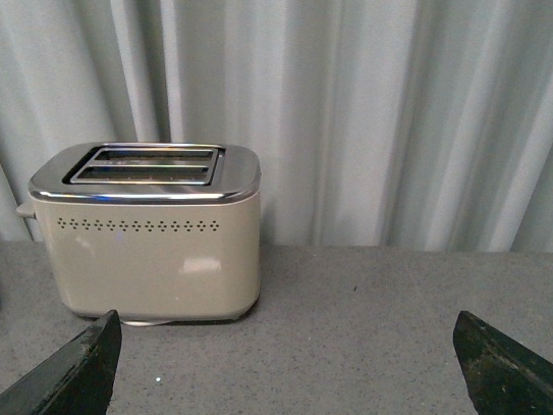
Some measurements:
The toaster at (149,237), left of the hand or right of it? Reply in plain English.
Easy: left.
How far into the scene is the toaster at (149,237), counting from the camera? (Unit: inches) Reply in plain English.
That's 16.7 inches.
